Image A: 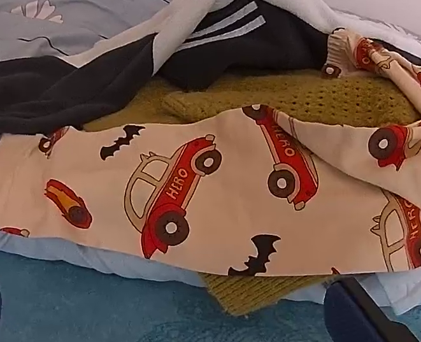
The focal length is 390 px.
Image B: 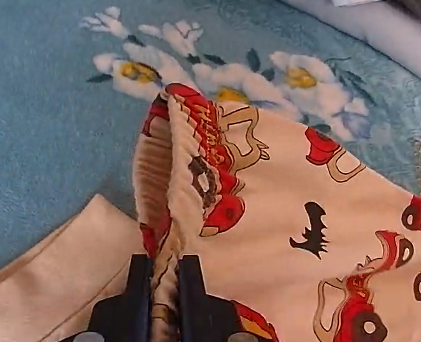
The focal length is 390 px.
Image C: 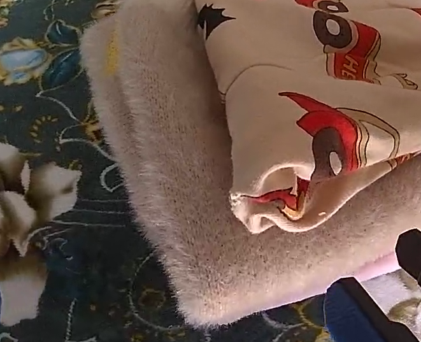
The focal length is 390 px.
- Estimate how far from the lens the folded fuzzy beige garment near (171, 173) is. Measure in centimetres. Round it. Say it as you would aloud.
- fifteen centimetres
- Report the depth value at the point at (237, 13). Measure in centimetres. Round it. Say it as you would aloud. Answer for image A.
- thirty-nine centimetres
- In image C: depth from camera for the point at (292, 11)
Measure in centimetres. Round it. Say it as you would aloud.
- eighteen centimetres
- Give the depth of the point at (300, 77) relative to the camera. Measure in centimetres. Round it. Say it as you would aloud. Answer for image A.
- thirty-eight centimetres
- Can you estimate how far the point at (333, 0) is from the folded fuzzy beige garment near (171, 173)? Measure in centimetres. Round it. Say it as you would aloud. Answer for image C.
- eighteen centimetres
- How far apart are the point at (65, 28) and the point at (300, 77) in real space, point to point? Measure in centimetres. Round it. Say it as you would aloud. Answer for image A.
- thirty-four centimetres
